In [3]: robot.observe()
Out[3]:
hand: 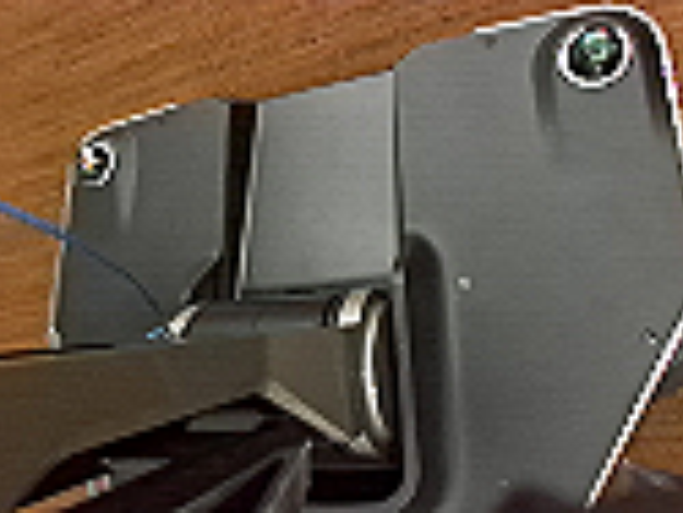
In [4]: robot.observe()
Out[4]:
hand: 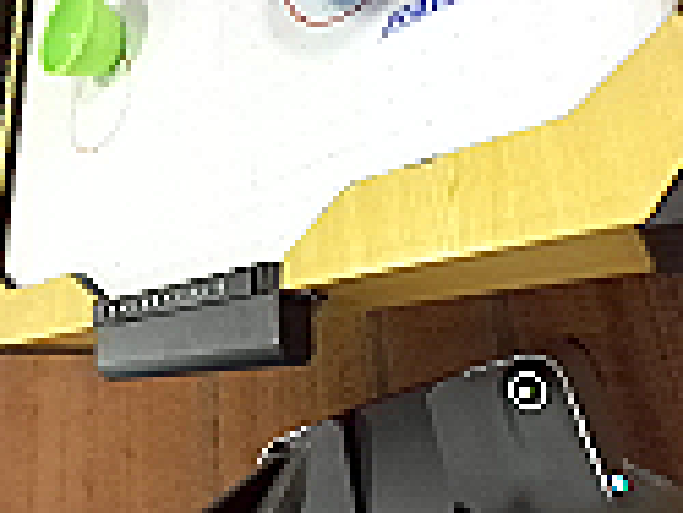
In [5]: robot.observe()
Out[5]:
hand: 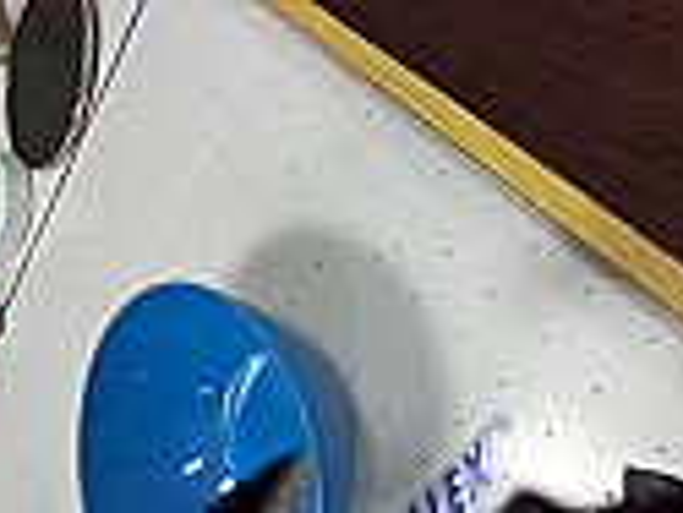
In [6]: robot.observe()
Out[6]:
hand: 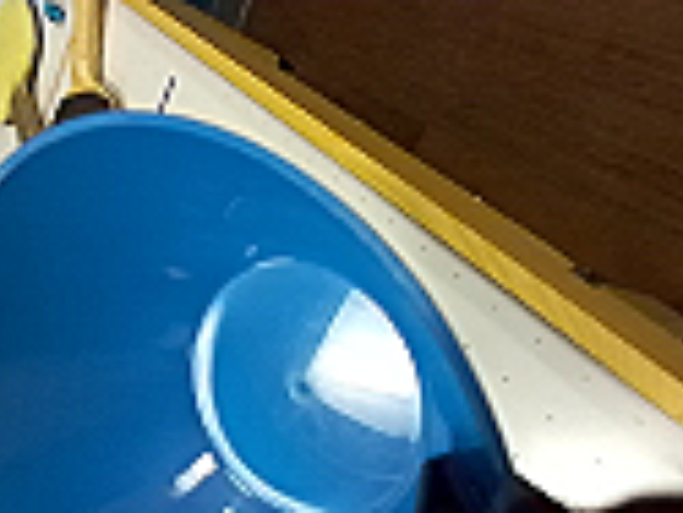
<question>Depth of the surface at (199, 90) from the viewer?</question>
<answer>Somewhere near 16.0 inches.</answer>
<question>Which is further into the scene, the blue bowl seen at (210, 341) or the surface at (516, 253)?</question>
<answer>The surface at (516, 253) is the farther one.</answer>
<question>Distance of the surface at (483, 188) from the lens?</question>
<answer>The depth is 40.5 inches.</answer>
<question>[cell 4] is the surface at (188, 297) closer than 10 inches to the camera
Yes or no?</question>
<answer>No</answer>
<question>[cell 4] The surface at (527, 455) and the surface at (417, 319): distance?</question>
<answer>They're about 19.3 inches apart.</answer>
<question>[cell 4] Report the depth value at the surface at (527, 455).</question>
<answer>It's about 26.4 inches away.</answer>
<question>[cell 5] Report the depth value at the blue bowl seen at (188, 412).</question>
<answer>The blue bowl seen at (188, 412) sits about 11.0 inches away.</answer>
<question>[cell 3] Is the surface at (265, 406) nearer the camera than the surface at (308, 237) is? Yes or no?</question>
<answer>Yes</answer>
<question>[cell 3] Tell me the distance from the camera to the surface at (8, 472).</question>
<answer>It's 6.0 inches away.</answer>
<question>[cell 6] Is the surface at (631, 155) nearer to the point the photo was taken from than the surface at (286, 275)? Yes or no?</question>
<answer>No</answer>
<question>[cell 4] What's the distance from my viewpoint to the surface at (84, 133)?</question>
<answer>Roughly 23.5 inches.</answer>
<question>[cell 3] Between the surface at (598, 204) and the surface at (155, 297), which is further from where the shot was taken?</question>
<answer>The surface at (155, 297) is farther.</answer>
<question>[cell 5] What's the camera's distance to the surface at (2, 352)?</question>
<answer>19.4 inches, roughly.</answer>
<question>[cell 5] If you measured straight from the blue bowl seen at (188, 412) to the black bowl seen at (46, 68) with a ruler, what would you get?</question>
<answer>Roughly 13.6 inches.</answer>
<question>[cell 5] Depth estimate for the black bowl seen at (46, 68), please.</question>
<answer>About 17.7 inches from the camera.</answer>
